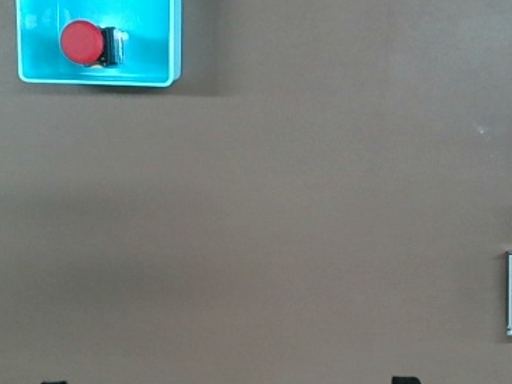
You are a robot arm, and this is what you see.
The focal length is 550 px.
Prompt: I need the width of the red button. I need it in mm. Just the number.
Response: 37

